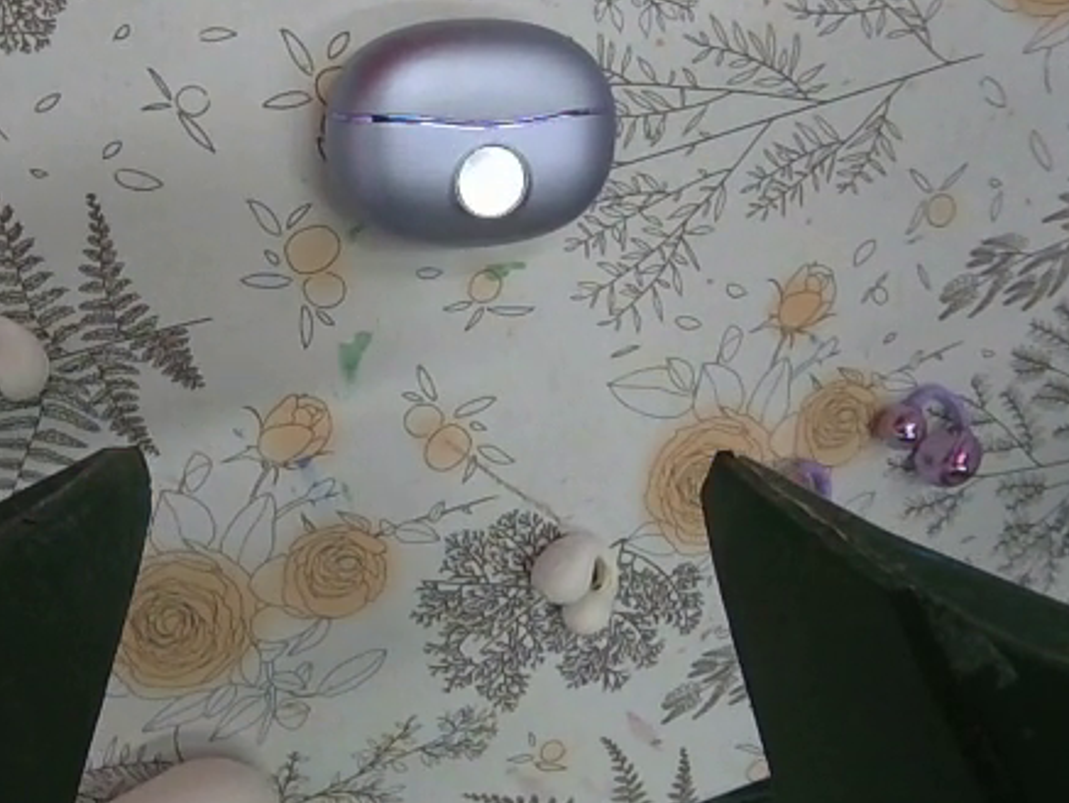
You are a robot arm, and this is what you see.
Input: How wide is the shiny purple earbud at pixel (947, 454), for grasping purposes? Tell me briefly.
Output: Looks like 0.029 m.
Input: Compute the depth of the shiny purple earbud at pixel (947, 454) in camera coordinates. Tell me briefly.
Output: 0.271 m.
